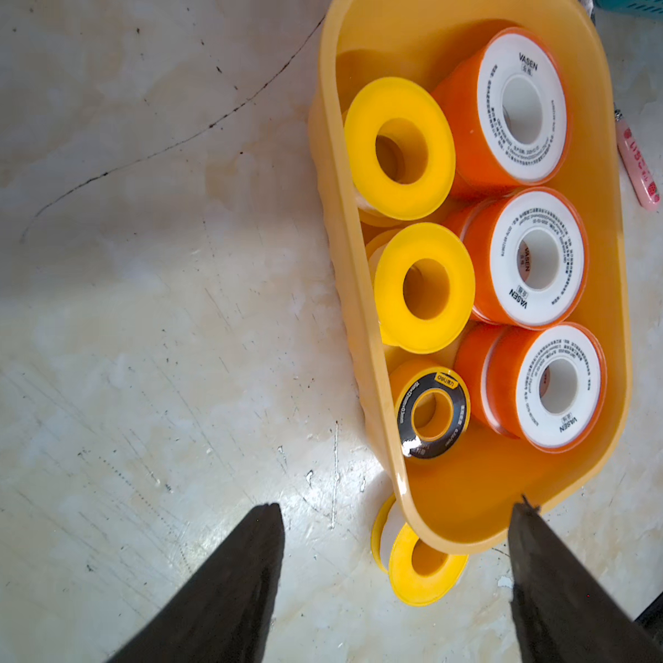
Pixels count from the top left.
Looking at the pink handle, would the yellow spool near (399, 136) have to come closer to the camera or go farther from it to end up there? Farther
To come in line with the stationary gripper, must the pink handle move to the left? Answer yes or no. Yes
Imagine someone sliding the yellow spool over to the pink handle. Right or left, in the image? Right
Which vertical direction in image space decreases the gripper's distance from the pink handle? Up
